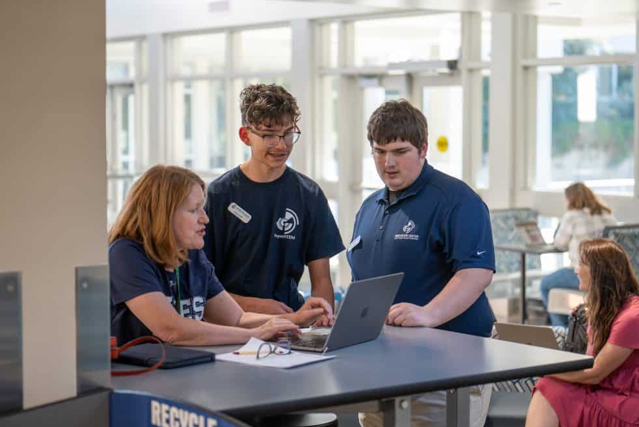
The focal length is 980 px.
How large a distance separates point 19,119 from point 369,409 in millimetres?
1136

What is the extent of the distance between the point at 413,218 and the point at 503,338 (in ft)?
4.03

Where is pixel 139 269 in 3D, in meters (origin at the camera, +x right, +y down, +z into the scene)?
(-0.52, 0.16, 2.85)

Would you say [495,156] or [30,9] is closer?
[30,9]

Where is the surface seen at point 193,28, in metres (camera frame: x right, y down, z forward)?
(-1.89, -2.76, 14.71)

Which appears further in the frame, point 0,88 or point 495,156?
point 495,156

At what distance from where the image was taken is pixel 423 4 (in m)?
6.66

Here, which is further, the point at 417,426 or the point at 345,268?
the point at 345,268

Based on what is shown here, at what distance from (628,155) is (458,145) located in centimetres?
217

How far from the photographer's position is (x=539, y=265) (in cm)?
988

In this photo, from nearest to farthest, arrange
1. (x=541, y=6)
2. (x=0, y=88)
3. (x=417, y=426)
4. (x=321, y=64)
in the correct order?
(x=0, y=88) → (x=417, y=426) → (x=541, y=6) → (x=321, y=64)

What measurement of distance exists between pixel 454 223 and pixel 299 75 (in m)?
9.53

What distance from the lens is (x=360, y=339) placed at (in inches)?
116

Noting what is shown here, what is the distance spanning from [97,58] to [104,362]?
72 cm

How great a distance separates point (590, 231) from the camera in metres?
8.35

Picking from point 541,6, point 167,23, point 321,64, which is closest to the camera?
point 541,6

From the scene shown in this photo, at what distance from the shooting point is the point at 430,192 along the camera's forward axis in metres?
3.45

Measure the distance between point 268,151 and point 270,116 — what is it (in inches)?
5.1

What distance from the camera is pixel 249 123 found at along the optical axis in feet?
11.7

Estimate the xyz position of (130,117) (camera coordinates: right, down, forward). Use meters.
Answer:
(-3.28, -1.66, 17.09)

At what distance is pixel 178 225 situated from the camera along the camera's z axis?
2.93m

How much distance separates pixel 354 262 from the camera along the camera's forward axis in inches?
141

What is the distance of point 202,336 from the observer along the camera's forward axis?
2.89 m
